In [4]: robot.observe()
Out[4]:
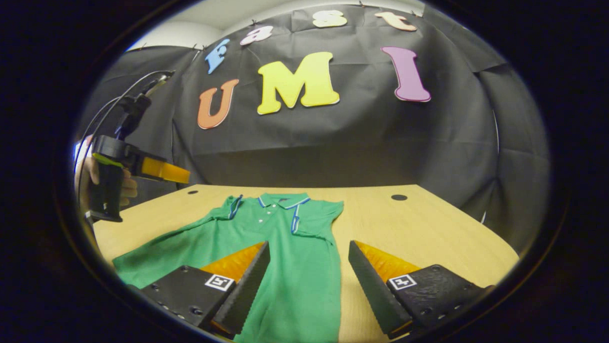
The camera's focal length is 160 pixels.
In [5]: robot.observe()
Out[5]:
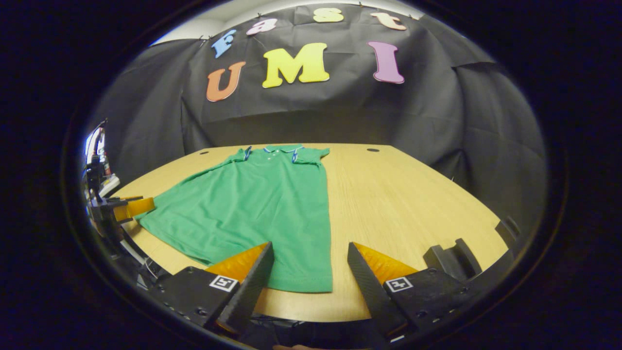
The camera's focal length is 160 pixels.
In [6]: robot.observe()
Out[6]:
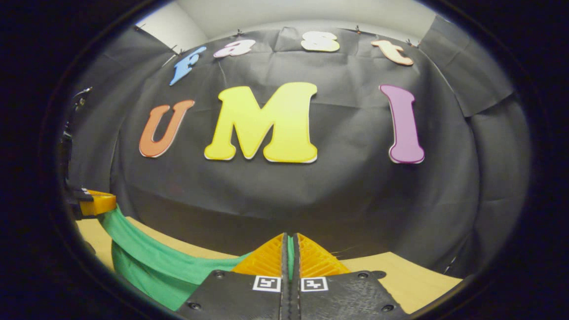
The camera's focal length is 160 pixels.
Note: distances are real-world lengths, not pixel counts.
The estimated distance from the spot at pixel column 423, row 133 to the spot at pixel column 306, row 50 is 64.2 cm.
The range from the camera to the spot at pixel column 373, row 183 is 35.8 cm.
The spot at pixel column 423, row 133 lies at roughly 35.9 cm from the camera.
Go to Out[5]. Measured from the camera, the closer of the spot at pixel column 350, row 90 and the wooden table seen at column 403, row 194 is the wooden table seen at column 403, row 194.
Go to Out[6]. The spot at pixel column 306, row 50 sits 56.8 cm from the camera.
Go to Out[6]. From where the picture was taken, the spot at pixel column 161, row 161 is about 44.7 cm away.
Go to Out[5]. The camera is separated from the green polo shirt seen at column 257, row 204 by 26.0 cm.
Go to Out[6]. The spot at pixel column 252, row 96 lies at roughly 48.6 cm from the camera.
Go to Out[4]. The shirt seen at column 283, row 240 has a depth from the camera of 28.0 cm.
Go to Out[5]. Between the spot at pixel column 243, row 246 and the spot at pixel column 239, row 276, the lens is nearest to the spot at pixel column 239, row 276.
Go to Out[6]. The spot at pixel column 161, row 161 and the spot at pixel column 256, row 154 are 37.9 cm apart.
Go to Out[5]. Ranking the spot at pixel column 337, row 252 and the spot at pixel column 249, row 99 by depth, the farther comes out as the spot at pixel column 249, row 99.
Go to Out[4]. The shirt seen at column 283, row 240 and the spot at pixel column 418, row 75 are 75.0 cm apart.
